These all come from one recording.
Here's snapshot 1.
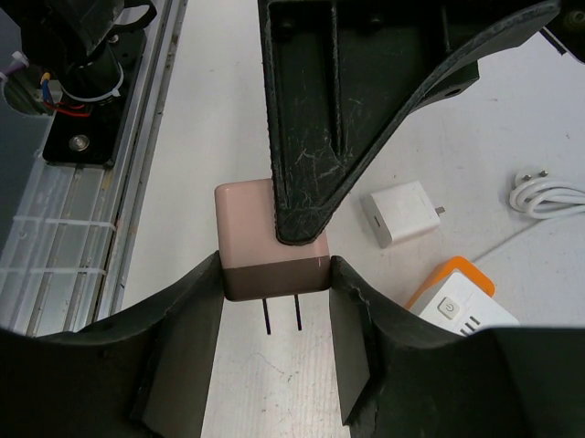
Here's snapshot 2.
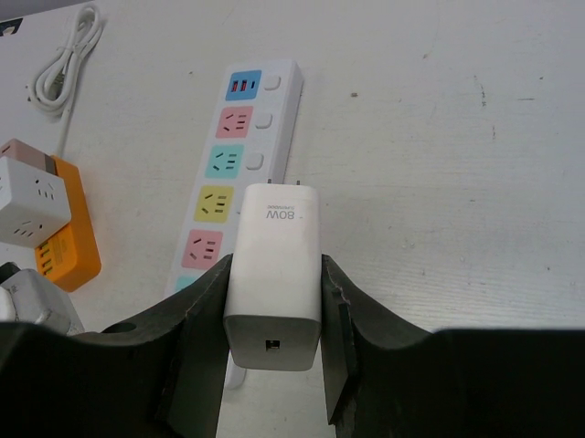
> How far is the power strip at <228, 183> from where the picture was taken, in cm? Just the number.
31.9
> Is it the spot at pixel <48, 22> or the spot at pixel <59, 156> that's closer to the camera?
spot at pixel <59, 156>
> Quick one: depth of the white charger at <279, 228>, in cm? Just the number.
12.6
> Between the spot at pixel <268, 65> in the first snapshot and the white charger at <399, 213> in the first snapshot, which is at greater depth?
white charger at <399, 213> in the first snapshot
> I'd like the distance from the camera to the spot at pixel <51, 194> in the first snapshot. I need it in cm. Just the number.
35.7
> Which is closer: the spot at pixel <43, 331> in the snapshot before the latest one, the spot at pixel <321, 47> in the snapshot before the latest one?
spot at pixel <321, 47> in the snapshot before the latest one
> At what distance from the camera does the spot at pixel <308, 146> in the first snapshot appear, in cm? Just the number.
12.3
